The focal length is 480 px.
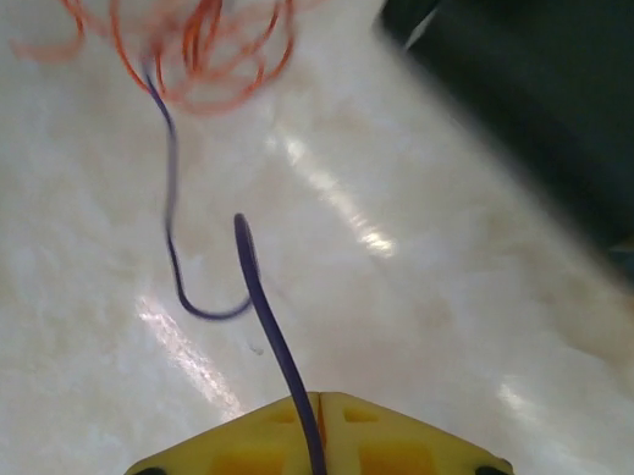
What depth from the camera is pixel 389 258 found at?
18.4 cm

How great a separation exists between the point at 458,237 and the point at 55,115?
18.8 cm

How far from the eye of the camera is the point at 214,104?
20.3cm

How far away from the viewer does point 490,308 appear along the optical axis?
0.175m

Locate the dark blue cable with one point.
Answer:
[270, 316]

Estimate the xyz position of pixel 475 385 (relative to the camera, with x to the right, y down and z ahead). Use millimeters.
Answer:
(58, 54, 174)

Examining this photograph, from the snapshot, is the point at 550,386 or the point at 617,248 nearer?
the point at 617,248

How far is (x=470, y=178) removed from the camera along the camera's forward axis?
0.588 feet

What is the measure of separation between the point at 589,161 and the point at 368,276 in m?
0.084

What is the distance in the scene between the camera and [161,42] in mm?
211

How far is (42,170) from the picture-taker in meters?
0.220

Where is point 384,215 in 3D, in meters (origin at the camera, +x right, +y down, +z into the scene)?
(0.026, -0.008, 0.185)

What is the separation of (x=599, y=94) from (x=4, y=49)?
0.860 ft

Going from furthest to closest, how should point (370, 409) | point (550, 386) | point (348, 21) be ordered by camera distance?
point (348, 21) > point (550, 386) > point (370, 409)

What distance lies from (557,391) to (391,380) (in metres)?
0.058

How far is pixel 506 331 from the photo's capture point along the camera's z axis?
17.3 centimetres

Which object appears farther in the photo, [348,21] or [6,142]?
[6,142]

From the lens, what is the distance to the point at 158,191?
20.6cm
